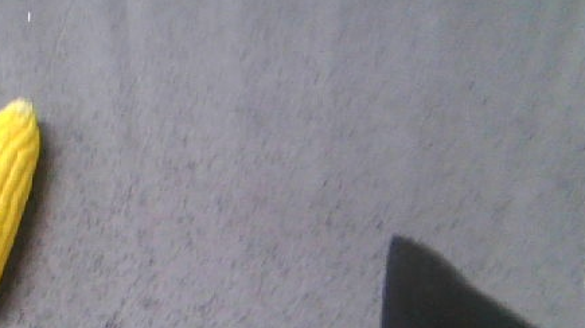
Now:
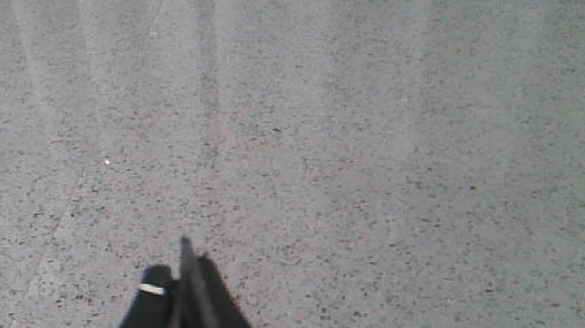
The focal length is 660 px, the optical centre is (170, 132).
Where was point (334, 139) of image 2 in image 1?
[247, 174]
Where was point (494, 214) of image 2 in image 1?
hidden
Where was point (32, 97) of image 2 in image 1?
out of view
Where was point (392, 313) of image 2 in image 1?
out of view
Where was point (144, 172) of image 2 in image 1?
[56, 223]
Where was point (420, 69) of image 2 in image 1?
[328, 88]
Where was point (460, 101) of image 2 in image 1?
[367, 125]
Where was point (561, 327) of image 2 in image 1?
out of view
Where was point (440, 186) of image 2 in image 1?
[349, 225]
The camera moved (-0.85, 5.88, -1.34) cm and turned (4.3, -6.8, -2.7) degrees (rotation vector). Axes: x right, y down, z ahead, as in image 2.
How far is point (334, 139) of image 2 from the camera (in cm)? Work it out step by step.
In image 1: (247, 174)
Lens distortion: small
With the camera's turn undone = (247, 174) rotated by (-4.3, 6.8, 2.7) degrees = (326, 231)
Shift in y = 231 - 139 = 92 px
Pixels from centre = 231 - 132 = 99 px
Depth = (focal length × move down - pixels from centre × move ahead) / shift = (660 × 5.88 - 99 × (-1.34)) / 92 = (3880.8 - (-132.66)) / 92 = 4013.46 / 92 = 43.6 cm
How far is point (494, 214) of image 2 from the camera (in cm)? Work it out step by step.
In image 1: hidden, so can't triangulate
Depth ≈ 36.5 cm
